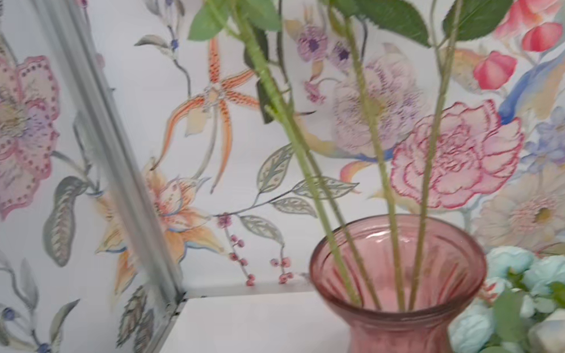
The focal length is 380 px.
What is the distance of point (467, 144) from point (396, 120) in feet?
0.297

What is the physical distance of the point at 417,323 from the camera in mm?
186

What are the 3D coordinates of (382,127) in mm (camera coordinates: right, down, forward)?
(125, -56, 480)

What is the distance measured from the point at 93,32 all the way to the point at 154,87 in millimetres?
91

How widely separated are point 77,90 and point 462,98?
1.556 feet

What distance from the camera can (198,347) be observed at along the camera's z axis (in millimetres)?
493

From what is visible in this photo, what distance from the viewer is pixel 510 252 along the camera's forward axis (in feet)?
1.395

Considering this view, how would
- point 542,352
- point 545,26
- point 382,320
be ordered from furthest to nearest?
point 545,26 > point 542,352 > point 382,320

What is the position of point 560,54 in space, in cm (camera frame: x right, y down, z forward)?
(30.1, -12.1, 41.2)

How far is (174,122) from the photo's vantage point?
534mm

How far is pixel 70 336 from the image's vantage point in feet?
1.547

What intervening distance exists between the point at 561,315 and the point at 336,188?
0.957 feet

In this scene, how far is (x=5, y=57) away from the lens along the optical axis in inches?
17.62

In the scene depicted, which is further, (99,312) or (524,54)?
(99,312)

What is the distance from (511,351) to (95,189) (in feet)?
1.730

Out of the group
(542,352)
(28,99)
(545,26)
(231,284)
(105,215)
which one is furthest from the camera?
(231,284)

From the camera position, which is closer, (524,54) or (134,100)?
(524,54)

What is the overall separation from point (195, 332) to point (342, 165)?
0.296 meters

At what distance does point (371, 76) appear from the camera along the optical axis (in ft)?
1.508

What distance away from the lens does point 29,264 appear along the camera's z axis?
43.9cm

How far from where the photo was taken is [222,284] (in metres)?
0.632

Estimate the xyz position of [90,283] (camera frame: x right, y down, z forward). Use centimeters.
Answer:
(-25.7, 13.7, 51.4)

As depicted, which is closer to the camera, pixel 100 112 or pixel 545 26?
pixel 545 26
